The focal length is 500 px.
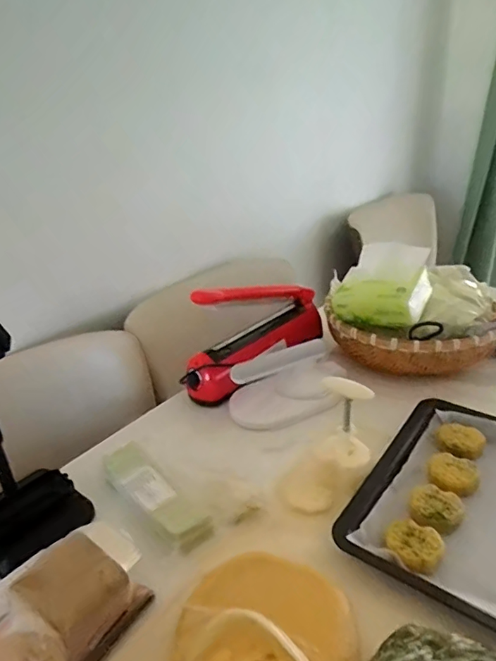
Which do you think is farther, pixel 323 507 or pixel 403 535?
pixel 323 507

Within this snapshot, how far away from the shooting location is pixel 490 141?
5.239ft

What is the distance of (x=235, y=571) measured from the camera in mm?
495

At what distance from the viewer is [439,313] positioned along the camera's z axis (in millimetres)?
796

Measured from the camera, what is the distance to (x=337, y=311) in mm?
841

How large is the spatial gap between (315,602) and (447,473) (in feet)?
0.773

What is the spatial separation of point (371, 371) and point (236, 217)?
2.607 feet

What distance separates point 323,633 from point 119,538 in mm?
217

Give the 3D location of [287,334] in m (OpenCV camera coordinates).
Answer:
(0.071, 0.007, 0.914)

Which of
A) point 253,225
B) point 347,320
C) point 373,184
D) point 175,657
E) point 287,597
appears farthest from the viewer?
point 373,184

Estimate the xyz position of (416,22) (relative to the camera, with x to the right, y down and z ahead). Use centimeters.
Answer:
(48.4, -88.2, 144.2)

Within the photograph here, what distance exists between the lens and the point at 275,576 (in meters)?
0.499

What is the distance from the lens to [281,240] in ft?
5.574

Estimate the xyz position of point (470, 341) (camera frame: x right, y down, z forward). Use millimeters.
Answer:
(347, 17, 785)

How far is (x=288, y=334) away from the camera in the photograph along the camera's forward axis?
91.6cm

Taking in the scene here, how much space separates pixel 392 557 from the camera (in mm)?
532

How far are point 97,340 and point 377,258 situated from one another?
490mm

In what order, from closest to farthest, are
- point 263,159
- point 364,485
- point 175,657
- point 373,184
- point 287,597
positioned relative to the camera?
point 175,657 < point 287,597 < point 364,485 < point 263,159 < point 373,184

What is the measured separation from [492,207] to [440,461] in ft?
4.328

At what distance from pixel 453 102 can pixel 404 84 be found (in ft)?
0.911

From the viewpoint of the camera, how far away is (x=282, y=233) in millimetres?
1676

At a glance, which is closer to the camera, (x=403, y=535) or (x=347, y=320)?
(x=403, y=535)

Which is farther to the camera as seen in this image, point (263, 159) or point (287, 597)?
point (263, 159)
